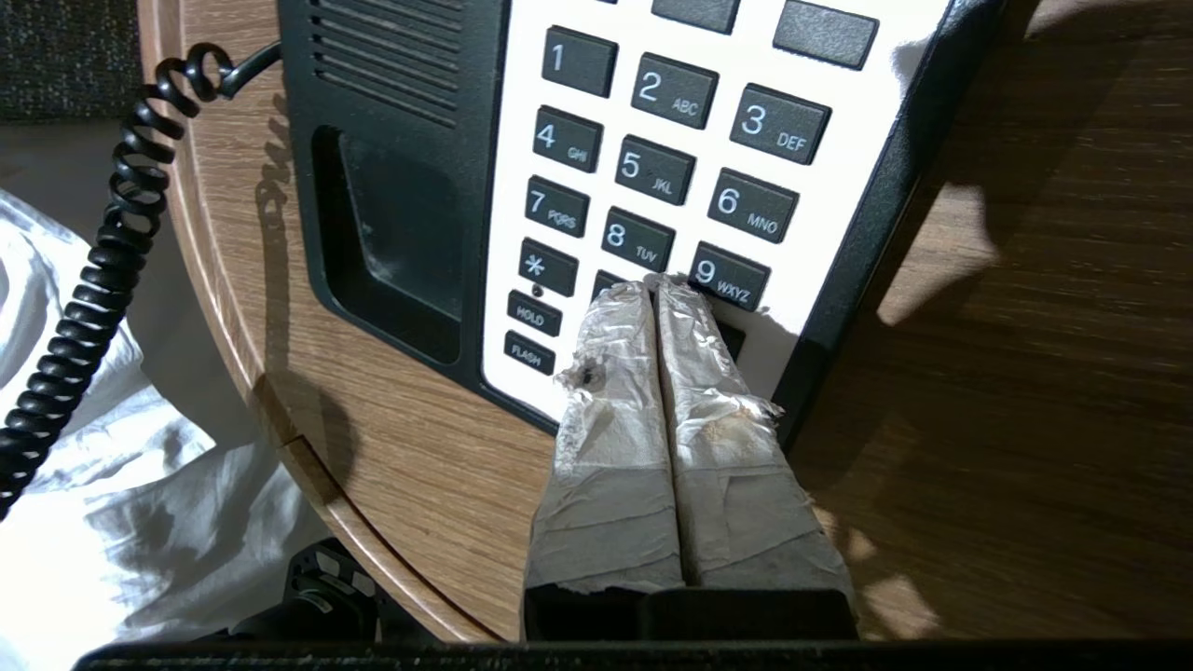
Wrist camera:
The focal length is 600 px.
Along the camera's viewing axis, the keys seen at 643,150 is 113mm out.
